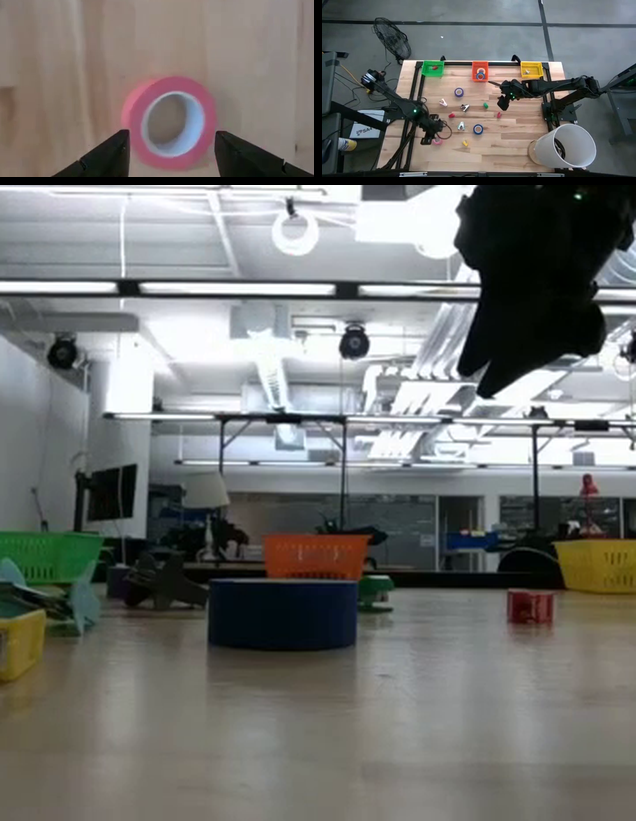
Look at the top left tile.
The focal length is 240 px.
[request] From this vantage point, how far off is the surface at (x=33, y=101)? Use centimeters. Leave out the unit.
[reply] 14.9
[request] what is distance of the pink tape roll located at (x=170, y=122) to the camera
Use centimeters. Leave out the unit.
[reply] 18.1
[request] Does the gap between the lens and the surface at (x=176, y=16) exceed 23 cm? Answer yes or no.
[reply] No
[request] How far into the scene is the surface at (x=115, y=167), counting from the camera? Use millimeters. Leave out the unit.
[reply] 78
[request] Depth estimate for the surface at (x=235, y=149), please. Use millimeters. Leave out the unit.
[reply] 84
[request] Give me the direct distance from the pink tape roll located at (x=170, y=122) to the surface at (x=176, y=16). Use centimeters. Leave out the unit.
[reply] 7.7
